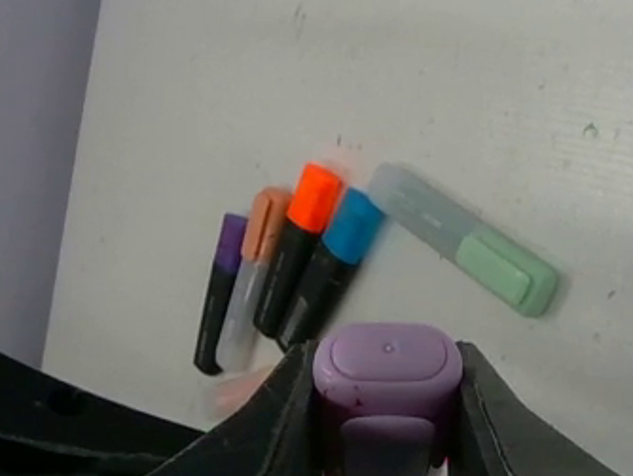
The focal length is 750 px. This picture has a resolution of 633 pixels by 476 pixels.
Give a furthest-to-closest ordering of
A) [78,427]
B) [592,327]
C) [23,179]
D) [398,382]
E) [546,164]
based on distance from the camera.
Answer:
[23,179] → [546,164] → [592,327] → [78,427] → [398,382]

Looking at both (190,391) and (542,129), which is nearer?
(542,129)

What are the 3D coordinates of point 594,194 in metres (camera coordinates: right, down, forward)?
(0.115, -0.018, 0.299)

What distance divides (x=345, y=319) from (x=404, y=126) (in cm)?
10.9

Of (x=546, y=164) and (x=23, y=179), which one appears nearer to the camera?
(x=546, y=164)

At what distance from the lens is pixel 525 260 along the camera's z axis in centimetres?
31.1

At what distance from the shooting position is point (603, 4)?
302mm

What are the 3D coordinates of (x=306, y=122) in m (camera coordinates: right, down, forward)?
(-0.005, -0.069, 0.449)

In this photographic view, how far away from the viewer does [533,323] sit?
31.7 centimetres

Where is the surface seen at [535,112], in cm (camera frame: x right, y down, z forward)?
(9.8, -5.6, 32.4)

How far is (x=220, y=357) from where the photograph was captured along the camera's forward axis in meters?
0.48

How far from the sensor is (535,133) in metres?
0.32

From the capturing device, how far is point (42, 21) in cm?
70.3

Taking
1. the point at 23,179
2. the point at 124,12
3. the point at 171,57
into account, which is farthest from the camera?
the point at 23,179

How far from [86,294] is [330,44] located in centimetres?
34.2

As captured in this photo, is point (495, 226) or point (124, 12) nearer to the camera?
point (495, 226)

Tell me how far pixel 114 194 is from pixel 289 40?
0.24m

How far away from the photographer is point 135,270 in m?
0.60

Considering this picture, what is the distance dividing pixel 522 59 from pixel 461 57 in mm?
37

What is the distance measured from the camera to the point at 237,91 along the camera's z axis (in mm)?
508

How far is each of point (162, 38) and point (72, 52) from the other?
0.555 ft

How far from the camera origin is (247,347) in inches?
18.53

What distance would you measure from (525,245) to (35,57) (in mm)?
542
